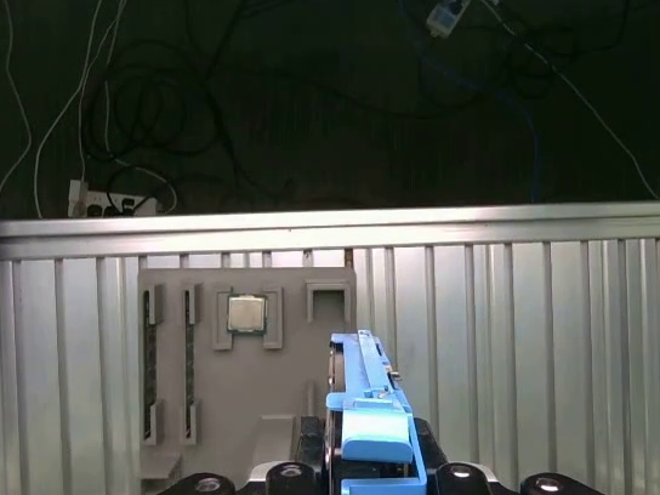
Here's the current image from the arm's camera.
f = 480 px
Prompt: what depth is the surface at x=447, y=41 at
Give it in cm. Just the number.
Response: 131

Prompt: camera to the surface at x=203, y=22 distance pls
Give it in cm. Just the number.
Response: 130

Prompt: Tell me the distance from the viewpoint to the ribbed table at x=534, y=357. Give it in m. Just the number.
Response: 0.48

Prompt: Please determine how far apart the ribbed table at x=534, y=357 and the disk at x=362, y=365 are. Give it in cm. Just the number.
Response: 36

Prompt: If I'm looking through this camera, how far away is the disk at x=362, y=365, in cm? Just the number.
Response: 19

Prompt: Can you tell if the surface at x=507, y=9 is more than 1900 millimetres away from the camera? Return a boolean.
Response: False

